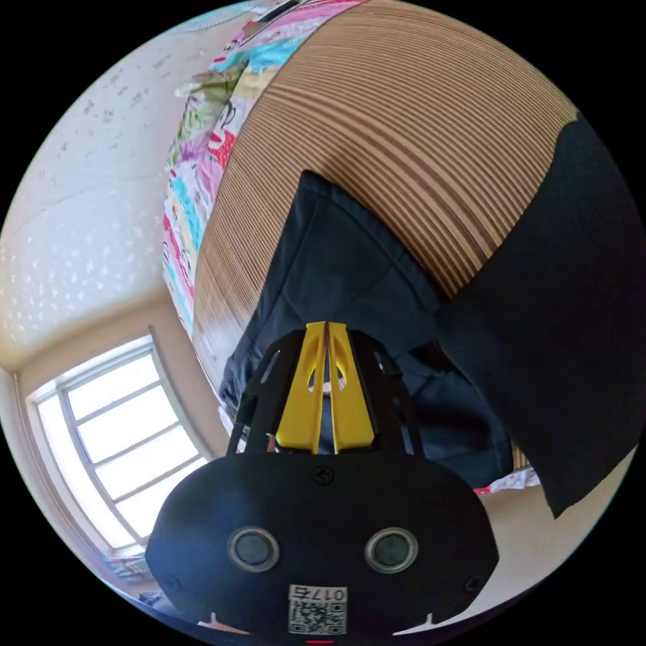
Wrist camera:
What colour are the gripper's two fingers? Yellow
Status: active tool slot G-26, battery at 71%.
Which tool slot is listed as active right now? G-26
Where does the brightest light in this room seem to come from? The window
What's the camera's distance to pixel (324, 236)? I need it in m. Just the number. 0.234
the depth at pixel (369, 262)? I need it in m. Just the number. 0.212
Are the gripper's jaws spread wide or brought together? Brought together
